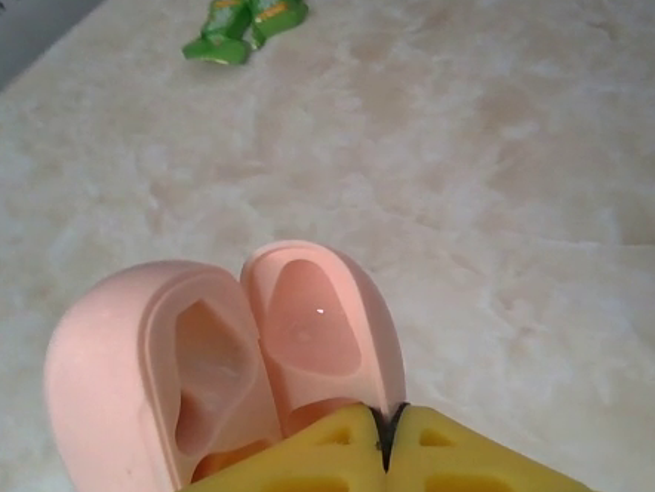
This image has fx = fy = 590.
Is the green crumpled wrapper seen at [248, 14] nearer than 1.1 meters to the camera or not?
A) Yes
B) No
A) Yes
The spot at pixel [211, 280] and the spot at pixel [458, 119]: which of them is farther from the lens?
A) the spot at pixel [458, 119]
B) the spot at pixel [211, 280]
A) the spot at pixel [458, 119]
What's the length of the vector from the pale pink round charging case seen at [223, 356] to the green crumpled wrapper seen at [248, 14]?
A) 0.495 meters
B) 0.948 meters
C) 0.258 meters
A) 0.495 meters
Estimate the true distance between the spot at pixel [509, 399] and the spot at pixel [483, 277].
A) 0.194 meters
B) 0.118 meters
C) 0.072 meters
C) 0.072 meters
